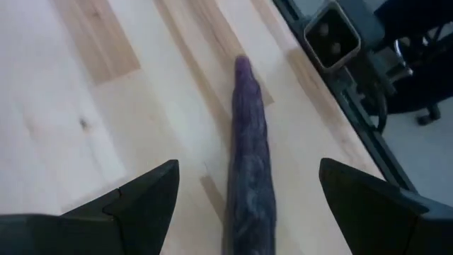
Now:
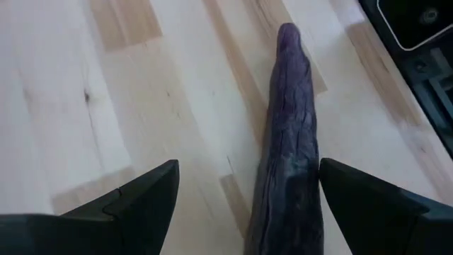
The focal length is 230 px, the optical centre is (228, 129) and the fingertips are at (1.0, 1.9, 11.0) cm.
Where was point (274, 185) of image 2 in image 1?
[240, 178]
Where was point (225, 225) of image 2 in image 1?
[207, 214]
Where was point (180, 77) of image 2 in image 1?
[159, 101]
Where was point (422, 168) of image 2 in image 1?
[345, 154]
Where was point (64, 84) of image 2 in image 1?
[61, 115]
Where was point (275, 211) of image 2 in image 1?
[242, 196]
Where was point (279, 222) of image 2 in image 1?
[245, 204]
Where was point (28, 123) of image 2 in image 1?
[32, 149]
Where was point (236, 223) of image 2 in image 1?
[214, 210]
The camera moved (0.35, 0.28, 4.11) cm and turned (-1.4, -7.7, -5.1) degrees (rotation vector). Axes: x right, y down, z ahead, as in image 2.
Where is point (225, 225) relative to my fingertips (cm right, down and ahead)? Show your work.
Same point in image 1: (207, 214)
Lens distortion: small
Without the rotation = (207, 214) rotated by (1.4, 7.7, 5.1) degrees = (231, 206)
Disparity in y = 206 - 225 = -19 px
Pixels from centre = 206 - 129 = 77 px
Depth = (focal length × move down - pixels from centre × move ahead) / disparity = (230 × 0.28 - 77 × 4.11) / (-19) = (64.4 - 316.47) / (-19) = -252.07 / (-19) = 13.3 cm
Right of the camera = (x - centre x) × depth / focal length = (225 - 228) × 13.3 / 230 = -0.2 cm
Down from the camera = (y - centre y) × depth / focal length = (225 - 129) × 13.3 / 230 = 5.6 cm
Offset = (right, down, depth) - fingertips = (-0.2, 5.6, 13.3) - (1.0, 1.9, 11.0) = (-1.2, 3.7, 2.3) cm
Between the fingers? no
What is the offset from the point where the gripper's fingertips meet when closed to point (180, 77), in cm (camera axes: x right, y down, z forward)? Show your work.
Same point in image 1: (159, 101)
Lens distortion: small
Without the rotation = (159, 101) rotated by (1.4, 7.7, 5.1) degrees = (194, 92)
Disparity in y = 92 - 77 = 15 px
Pixels from centre = 92 - 129 = -37 px
Depth = (focal length × move down - pixels from centre × move ahead) / disparity = (230 × 0.28 - (-37) × 4.11) / 15 = (64.4 - (-152.07)) / 15 = 216.47 / 15 = 14.4 cm
Right of the camera = (x - centre x) × depth / focal length = (180 - 228) × 14.4 / 230 = -3.0 cm
Down from the camera = (y - centre y) × depth / focal length = (77 - 129) × 14.4 / 230 = -3.3 cm
Offset = (right, down, depth) - fingertips = (-3.0, -3.3, 14.4) - (1.0, 1.9, 11.0) = (-4.0, -5.2, 3.4) cm
Between the fingers? no
